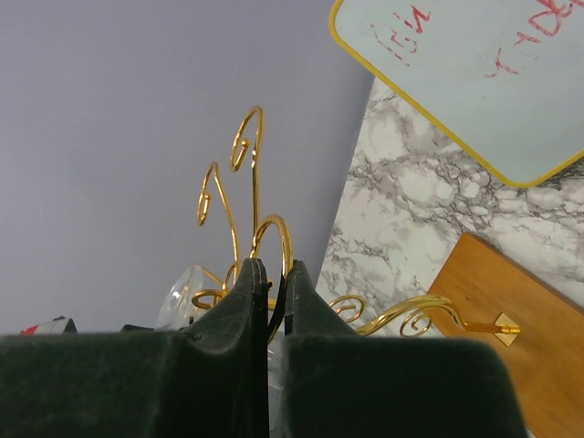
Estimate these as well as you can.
deeper of the point at (146, 282) and the point at (5, 212) = point at (146, 282)
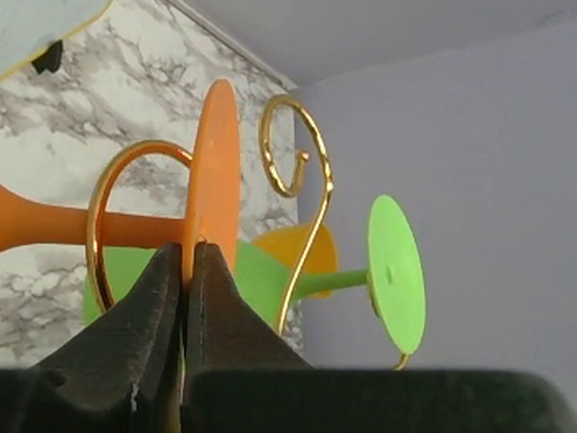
deeper of the point at (436, 265) and the point at (516, 386) = point at (436, 265)
